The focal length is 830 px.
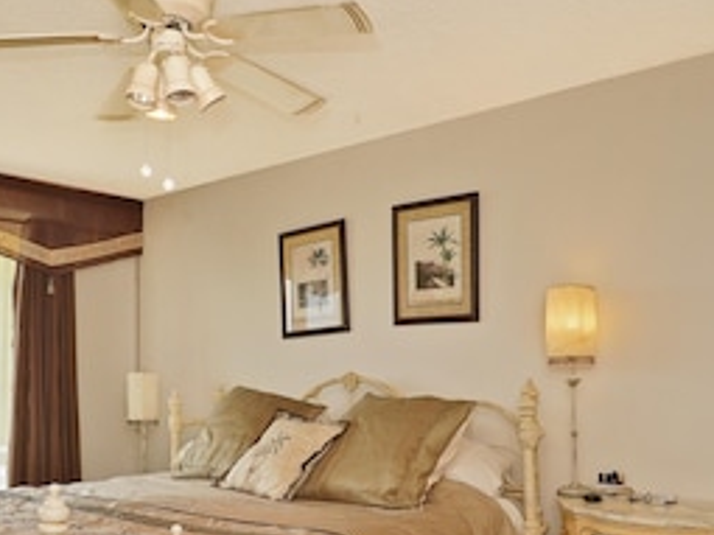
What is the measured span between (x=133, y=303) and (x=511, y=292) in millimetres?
2882

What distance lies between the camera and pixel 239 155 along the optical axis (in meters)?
4.72

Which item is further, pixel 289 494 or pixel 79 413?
pixel 79 413

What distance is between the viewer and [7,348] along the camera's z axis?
16.4 ft

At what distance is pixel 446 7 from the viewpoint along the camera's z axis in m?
2.92

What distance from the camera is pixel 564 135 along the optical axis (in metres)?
3.79

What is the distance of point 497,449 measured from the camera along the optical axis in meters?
3.76

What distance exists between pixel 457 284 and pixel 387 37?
1345 mm

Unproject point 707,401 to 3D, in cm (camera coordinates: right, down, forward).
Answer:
(136, 54, 326)

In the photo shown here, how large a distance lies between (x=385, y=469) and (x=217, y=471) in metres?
1.04

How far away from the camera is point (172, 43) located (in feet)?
7.95

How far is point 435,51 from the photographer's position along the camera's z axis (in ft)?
10.9

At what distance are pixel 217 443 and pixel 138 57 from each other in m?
1.92

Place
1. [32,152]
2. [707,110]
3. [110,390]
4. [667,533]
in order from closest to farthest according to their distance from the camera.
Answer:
[667,533]
[707,110]
[32,152]
[110,390]

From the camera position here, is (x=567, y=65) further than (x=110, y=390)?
No

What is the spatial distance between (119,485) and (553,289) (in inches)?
86.6

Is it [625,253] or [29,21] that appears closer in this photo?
[29,21]

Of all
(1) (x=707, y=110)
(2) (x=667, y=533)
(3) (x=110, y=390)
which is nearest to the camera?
(2) (x=667, y=533)

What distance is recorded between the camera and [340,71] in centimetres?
350

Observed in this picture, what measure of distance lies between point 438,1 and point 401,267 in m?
1.66

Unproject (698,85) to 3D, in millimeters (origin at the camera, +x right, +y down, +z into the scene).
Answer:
(1335, -696, 3431)

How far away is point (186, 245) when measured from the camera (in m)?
5.46

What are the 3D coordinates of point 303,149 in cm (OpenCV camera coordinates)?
(-30, -63, 467)
